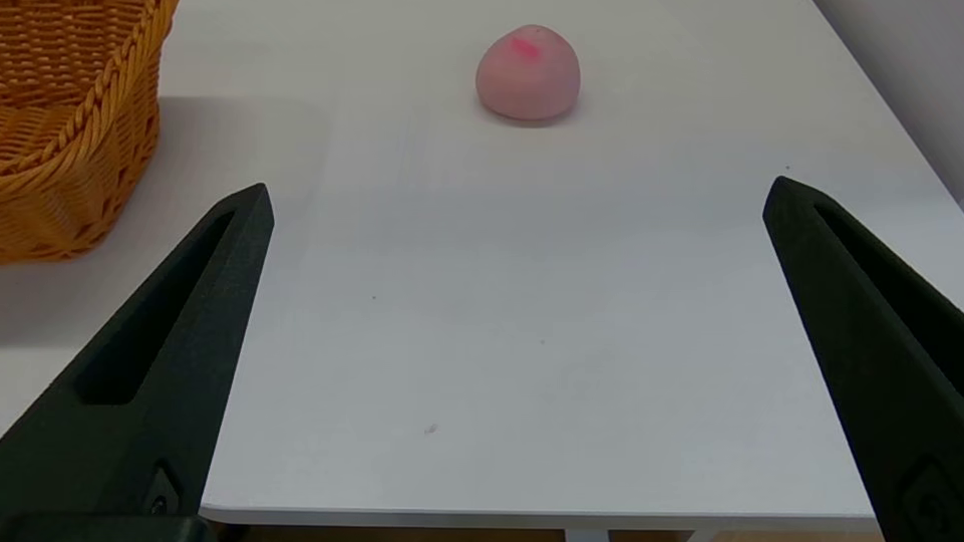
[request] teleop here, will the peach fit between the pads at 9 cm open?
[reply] Yes
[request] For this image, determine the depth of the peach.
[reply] 37.2 cm
